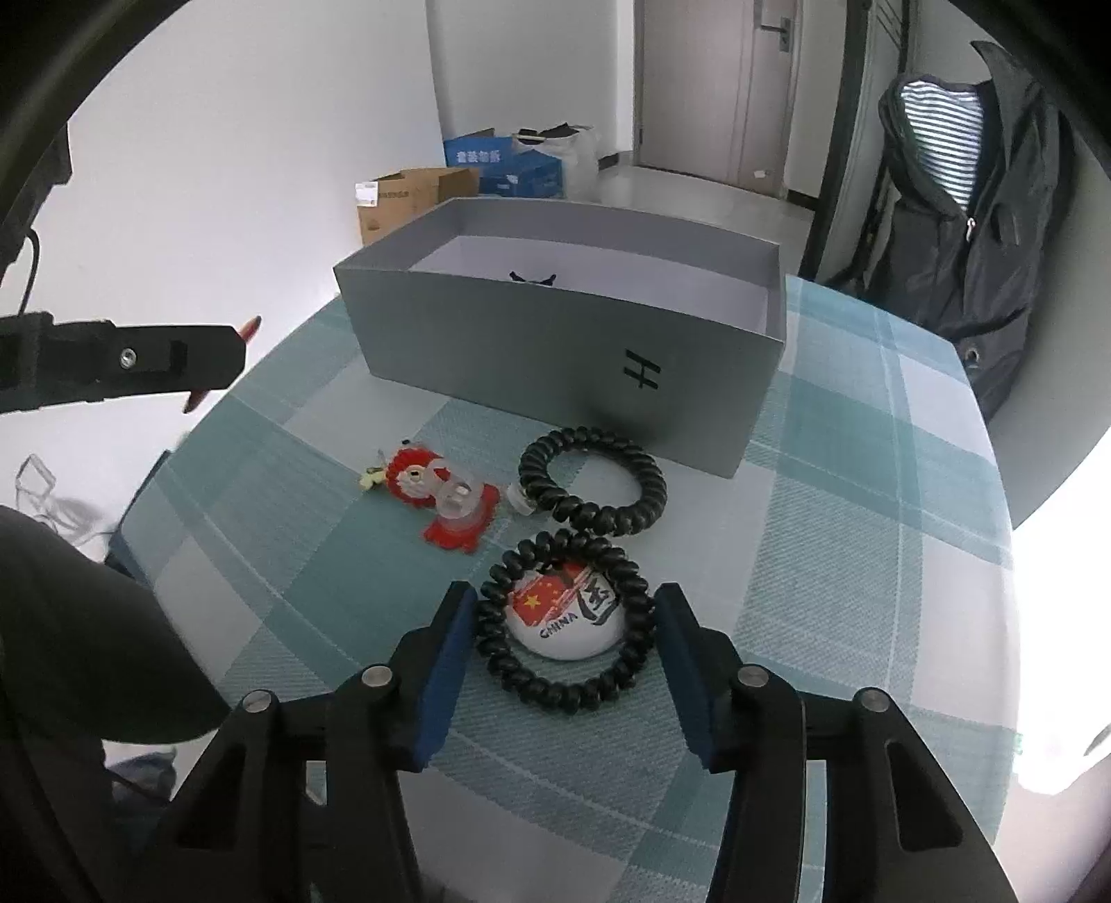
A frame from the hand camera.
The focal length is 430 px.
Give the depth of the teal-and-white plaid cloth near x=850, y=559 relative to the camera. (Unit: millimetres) approx. 130 millimetres
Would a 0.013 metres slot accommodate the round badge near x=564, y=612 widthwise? no
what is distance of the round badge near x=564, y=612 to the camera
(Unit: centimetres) approx. 12 centimetres
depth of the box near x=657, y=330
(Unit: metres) approx. 0.12 metres
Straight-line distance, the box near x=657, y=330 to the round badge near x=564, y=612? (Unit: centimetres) approx. 9 centimetres
